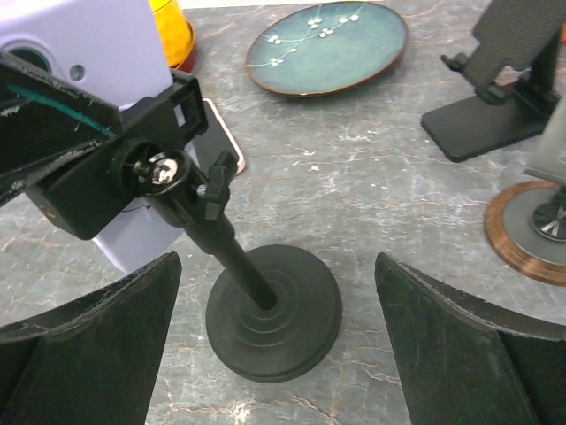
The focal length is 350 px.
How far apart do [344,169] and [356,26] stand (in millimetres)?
254

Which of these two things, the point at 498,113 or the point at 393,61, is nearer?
the point at 498,113

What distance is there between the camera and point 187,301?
12.21 inches

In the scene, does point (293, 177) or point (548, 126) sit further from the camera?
point (293, 177)

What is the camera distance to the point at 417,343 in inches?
4.13

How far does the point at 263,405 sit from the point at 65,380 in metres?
0.206

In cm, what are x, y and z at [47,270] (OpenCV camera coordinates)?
(-25.3, 6.2, 37.0)

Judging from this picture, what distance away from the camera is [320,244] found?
0.312 meters

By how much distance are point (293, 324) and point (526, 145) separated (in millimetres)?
272

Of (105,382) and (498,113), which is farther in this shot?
(498,113)

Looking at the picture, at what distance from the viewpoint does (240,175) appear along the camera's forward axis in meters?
0.384

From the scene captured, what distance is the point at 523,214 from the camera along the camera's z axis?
0.274 meters

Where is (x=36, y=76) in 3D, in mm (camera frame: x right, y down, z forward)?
(-77, -43, 107)

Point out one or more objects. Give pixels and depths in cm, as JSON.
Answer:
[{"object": "phone", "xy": [84, 40], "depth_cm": 13.0}]

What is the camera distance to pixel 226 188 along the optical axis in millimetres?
160

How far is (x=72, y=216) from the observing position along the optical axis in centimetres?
12.9

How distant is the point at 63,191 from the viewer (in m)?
0.123

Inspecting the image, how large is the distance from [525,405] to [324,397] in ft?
0.669
